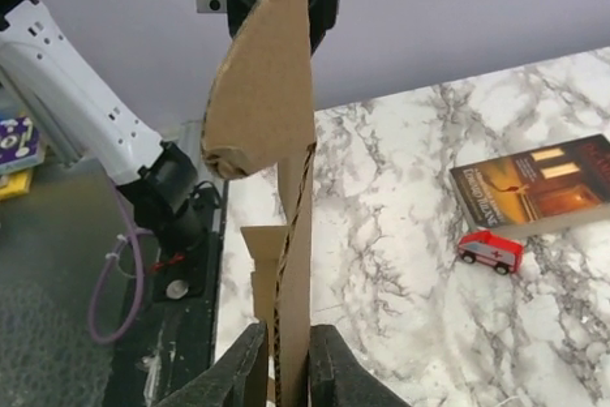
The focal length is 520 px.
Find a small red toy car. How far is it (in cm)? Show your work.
Position in the image: (485, 247)
Endpoints: (461, 241), (520, 261)
Size in pixels = sqrt((520 - 461)**2 + (261 - 241)**2) = 62 px
Physical size ~ 6.6 cm
Depth = focal length * physical size / size in pixels = 520 * 6.6 / 62 = 55.4 cm
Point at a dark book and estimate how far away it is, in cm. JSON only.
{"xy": [578, 181], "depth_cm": 60.2}
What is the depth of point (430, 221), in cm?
64.2
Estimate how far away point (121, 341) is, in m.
0.632
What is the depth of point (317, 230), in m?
0.676
